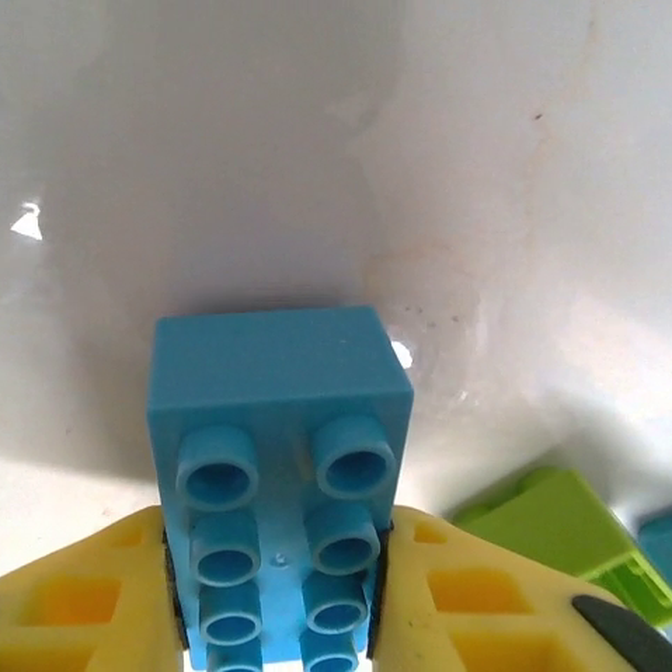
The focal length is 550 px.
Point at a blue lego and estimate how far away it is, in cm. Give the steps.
Pixel: (278, 411)
Edge pixels: (160, 489), (393, 489)
Span in pixels = 393 - 160 = 233 px
Actual span ≈ 3.1 cm
Distance = focal length * actual span / span in pixels = 550 * 3.1 / 233 = 7.3 cm
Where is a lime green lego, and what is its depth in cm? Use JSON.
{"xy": [550, 518], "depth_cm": 10.3}
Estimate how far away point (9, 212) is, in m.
0.072
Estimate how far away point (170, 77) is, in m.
0.065
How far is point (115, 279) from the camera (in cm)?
7.9
